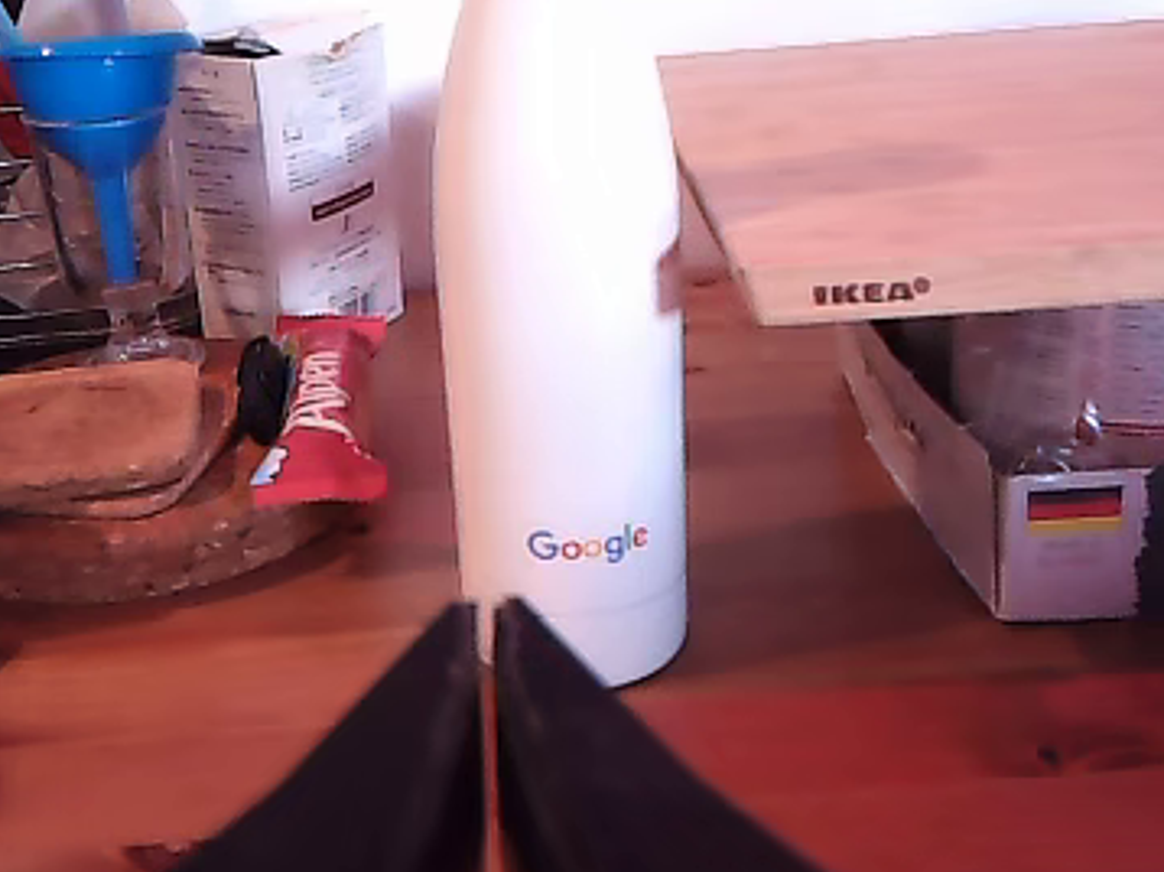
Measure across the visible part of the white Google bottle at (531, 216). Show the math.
Actual size: about 6.4 cm
Edges: (433, 220), (677, 211)
Size in the image = sqrt((677 - 433)^2 + (220 - 211)^2) = 244 px
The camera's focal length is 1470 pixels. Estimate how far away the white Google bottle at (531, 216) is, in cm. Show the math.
Depth = focal length * actual size / size in the image = 1470 * 6.4 / 244 = 38.6 cm
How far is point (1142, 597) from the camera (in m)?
0.453
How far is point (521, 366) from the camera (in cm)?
39.3
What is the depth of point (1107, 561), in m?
0.448
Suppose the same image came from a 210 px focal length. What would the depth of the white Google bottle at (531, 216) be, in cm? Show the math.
Depth = focal length * actual size / size in the image = 210 * 6.4 / 244 = 5.5 cm
